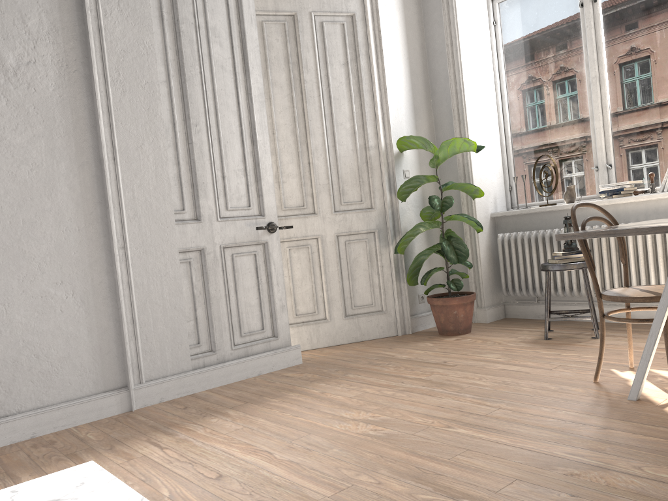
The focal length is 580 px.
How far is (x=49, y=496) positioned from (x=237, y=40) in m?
3.41

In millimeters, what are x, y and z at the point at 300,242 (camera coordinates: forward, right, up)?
(4600, -267, 99)

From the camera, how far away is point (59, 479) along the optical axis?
4.29ft

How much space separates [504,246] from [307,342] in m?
1.85

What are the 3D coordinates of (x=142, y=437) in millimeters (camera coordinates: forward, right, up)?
(2822, -934, -887)

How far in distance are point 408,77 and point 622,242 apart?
2595 mm

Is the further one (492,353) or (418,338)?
(418,338)

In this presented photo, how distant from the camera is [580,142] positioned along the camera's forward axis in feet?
15.5

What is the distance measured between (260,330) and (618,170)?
3.02 meters

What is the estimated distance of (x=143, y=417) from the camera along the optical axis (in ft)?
10.4

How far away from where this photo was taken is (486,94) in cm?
514

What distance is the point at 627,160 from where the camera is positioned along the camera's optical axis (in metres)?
4.47

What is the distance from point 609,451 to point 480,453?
45 cm

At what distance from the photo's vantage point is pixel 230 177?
3901 mm

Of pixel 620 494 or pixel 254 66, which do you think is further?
pixel 254 66

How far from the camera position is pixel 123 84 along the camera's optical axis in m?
3.42

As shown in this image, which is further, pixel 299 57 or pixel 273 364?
pixel 299 57

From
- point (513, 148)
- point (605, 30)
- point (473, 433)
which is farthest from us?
point (513, 148)

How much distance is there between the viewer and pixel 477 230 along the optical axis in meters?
4.58

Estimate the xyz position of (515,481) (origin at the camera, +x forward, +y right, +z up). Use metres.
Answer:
(1.93, 0.60, -0.75)

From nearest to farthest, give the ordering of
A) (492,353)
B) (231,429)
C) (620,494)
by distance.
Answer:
(620,494) < (231,429) < (492,353)

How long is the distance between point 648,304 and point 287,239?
2.73 m

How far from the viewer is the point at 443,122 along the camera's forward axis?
16.9 feet
